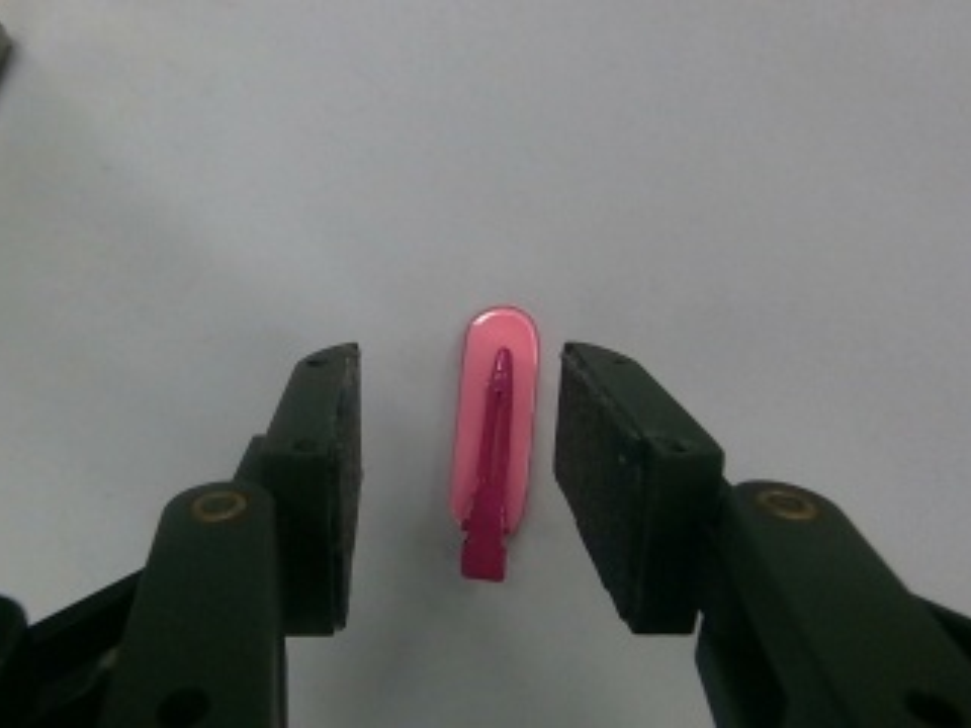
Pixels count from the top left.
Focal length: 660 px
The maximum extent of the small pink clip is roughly 5.4 centimeters.
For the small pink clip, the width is 1.5 centimeters.
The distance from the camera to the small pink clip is 13.4 centimeters.
